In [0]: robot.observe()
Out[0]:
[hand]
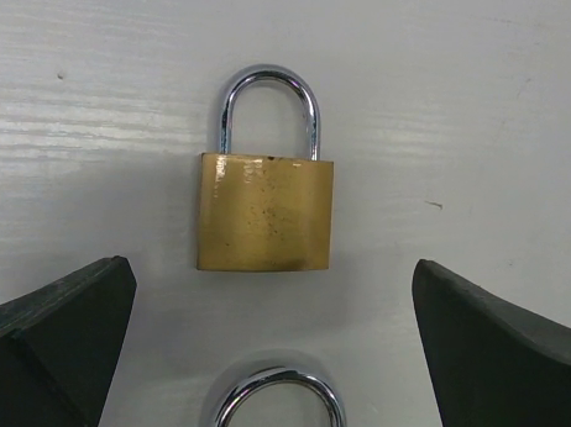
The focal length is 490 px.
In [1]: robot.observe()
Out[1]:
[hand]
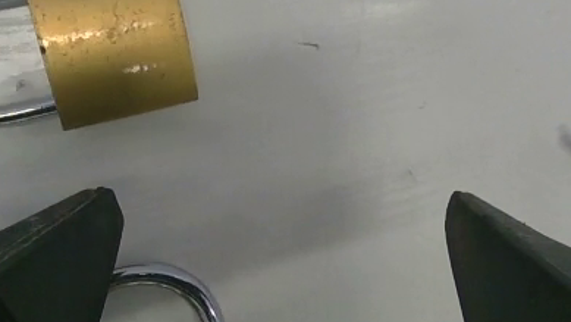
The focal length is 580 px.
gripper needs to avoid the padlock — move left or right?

right

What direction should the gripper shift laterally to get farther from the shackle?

right

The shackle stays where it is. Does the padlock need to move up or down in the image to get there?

down

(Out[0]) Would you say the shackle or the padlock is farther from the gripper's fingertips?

the shackle

